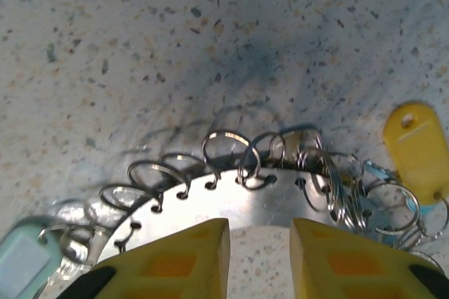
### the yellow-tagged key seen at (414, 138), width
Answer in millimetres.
22 millimetres

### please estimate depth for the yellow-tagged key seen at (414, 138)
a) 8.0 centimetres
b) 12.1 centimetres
b

